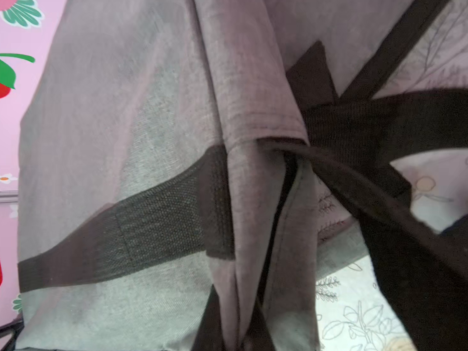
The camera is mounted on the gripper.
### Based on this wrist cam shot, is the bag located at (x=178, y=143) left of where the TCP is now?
Yes.

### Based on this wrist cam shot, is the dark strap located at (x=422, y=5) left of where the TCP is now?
No.

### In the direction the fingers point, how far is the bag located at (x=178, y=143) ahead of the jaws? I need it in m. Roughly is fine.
About 0.04 m.

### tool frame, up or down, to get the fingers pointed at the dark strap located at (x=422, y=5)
Up.

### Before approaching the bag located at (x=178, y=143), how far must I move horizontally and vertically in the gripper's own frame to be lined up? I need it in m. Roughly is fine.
Left 0.03 m, up 0.06 m.

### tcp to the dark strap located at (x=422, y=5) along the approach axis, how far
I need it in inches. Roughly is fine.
About 3 in.

